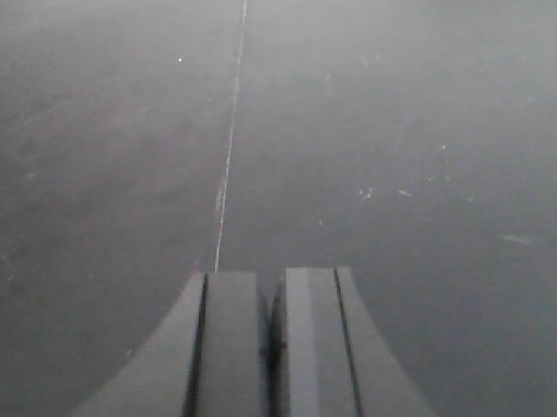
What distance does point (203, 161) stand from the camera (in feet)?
1.245

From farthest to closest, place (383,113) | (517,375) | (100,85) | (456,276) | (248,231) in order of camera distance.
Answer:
(100,85) → (383,113) → (248,231) → (456,276) → (517,375)

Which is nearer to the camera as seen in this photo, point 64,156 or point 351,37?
point 64,156

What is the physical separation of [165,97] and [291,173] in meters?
0.139

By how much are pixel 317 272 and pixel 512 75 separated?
1.158 feet

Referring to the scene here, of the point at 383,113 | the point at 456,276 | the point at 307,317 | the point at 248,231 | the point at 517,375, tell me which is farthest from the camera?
the point at 383,113

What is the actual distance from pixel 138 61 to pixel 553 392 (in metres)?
0.390

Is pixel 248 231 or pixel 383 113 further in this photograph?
pixel 383 113

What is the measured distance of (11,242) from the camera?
34.3cm

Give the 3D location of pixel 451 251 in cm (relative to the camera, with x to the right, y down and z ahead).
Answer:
(8.3, 2.0, 29.9)

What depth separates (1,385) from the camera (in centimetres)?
27.1

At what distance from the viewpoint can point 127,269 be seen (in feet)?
1.036

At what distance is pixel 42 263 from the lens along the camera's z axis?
1.071 ft

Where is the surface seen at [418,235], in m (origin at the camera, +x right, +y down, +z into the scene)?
(0.070, 0.013, 0.310)

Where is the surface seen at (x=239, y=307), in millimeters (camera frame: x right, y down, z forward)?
(-6, 16, 103)

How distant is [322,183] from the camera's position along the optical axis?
13.76 inches

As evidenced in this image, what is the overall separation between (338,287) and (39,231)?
0.921 feet

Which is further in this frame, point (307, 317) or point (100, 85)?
point (100, 85)

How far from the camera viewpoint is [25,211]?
14.28 inches

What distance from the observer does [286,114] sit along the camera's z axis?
0.410 meters

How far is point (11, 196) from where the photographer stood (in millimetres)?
375

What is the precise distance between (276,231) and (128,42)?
0.959 feet

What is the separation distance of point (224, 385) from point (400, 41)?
42.6 cm
